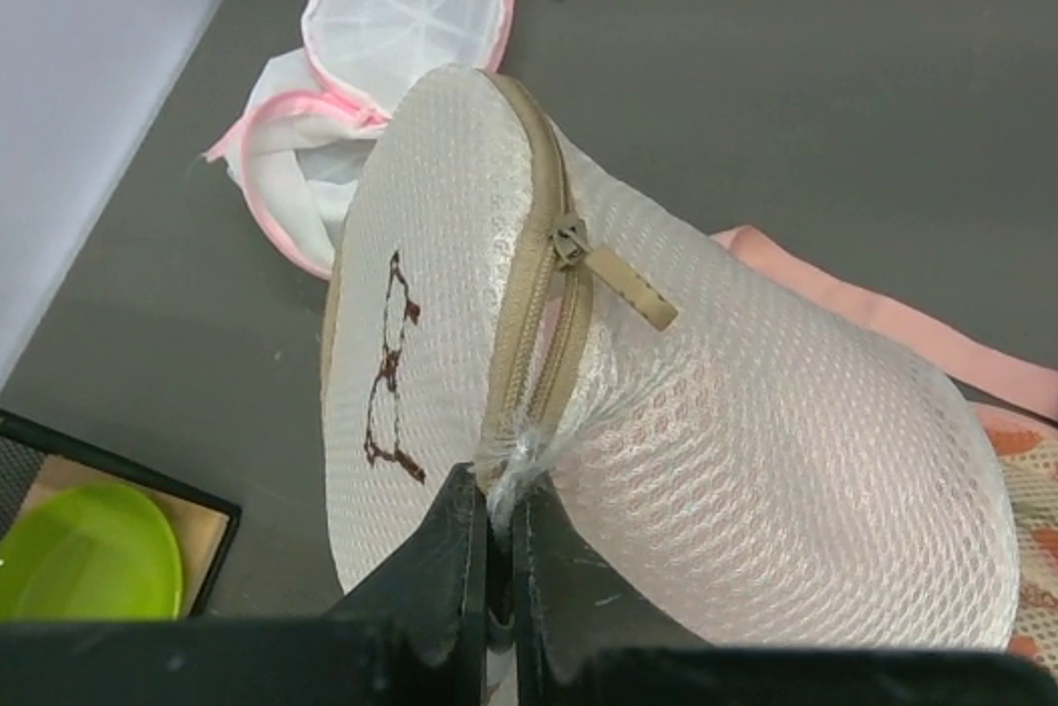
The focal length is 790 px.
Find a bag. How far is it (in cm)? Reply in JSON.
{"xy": [751, 465], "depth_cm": 16.1}
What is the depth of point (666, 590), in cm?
15.7
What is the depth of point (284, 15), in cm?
63.4
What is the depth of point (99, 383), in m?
0.534
